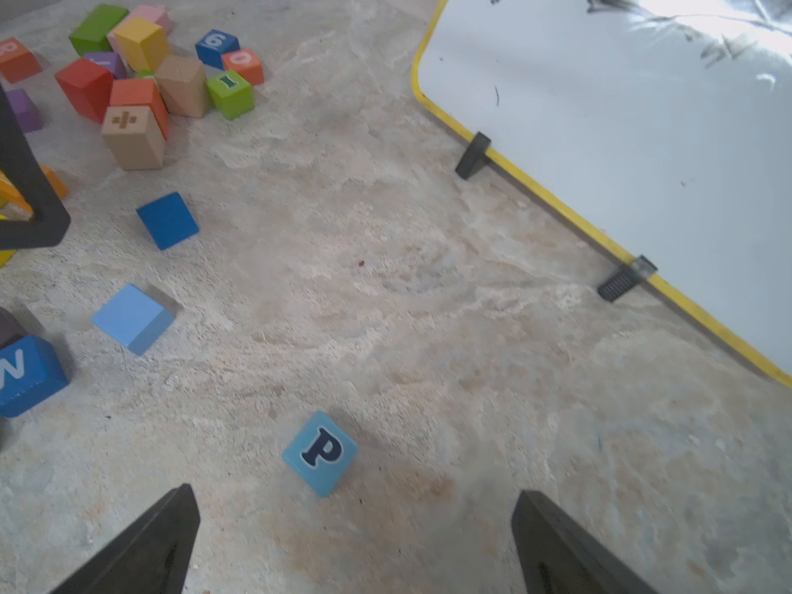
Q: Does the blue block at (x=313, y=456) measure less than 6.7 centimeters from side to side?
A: Yes.
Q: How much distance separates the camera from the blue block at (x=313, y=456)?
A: 16.8 centimeters.
